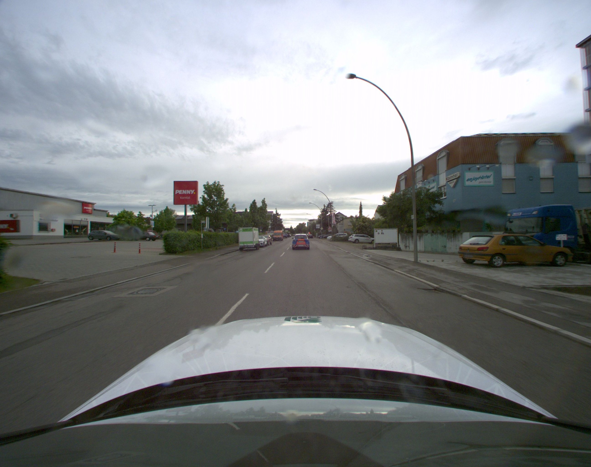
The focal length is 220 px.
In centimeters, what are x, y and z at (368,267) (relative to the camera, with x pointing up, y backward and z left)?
(-160, -1011, -316)

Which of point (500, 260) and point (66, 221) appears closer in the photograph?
point (500, 260)

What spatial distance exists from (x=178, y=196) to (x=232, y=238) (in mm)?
12353

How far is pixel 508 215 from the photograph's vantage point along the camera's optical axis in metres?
14.6

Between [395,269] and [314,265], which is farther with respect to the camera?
[314,265]

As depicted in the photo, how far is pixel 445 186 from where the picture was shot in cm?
2474

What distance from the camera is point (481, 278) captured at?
7192mm

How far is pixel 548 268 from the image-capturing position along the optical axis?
856 cm

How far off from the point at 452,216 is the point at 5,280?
3178 cm

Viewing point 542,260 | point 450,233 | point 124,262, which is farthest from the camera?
point 450,233

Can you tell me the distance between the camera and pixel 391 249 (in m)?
21.7

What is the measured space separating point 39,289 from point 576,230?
79.6 feet

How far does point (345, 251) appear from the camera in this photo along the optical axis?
19.9 metres

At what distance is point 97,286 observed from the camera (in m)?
7.27

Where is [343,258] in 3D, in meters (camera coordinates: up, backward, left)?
(-1.64, -14.04, -2.81)

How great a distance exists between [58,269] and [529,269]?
19.2 m

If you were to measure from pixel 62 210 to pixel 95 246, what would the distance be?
31963 millimetres

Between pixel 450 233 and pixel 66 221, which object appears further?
pixel 66 221

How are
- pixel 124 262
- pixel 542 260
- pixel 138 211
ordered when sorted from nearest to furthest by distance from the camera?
pixel 542 260 → pixel 124 262 → pixel 138 211

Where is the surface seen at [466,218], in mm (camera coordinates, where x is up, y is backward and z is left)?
(1473, -24802, -18763)

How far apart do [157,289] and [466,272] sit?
10440 mm

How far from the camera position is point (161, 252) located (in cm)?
1669

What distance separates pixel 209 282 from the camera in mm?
7352
